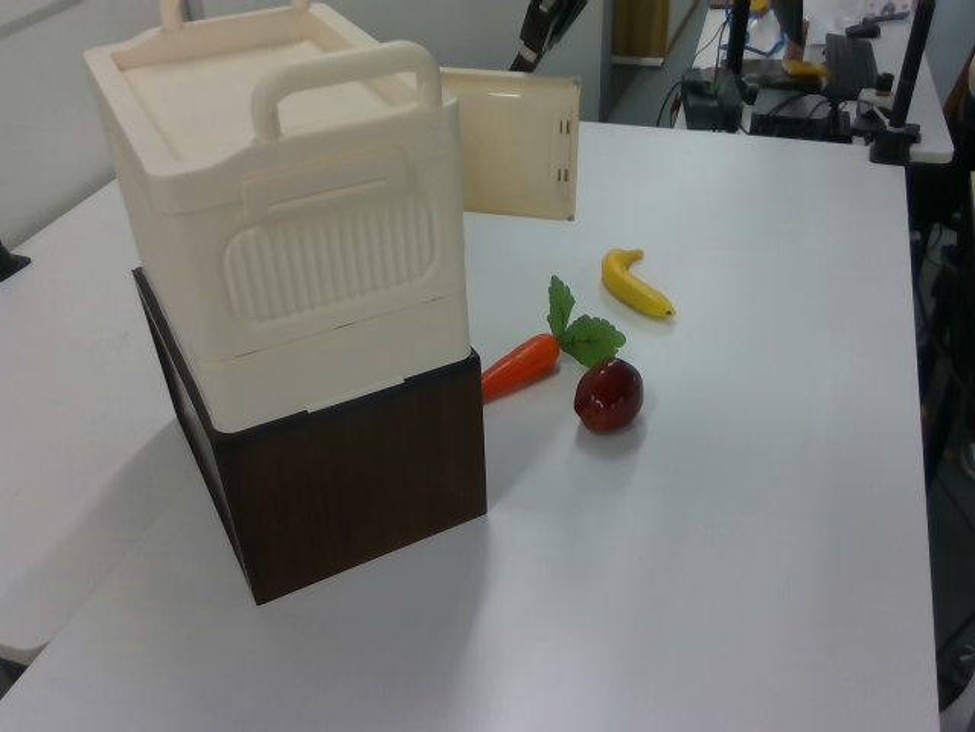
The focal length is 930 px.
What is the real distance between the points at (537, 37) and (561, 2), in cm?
4.6
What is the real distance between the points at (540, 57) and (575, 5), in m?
0.067
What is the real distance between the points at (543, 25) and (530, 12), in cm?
1.6
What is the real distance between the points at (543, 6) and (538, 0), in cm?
0.7
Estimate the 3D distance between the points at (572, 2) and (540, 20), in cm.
4.4
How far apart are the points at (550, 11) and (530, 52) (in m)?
0.074
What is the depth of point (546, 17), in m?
0.877
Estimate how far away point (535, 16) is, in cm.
88.5
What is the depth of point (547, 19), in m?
0.878
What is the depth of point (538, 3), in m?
0.875
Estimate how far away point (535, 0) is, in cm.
87.6
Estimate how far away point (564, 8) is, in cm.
90.0
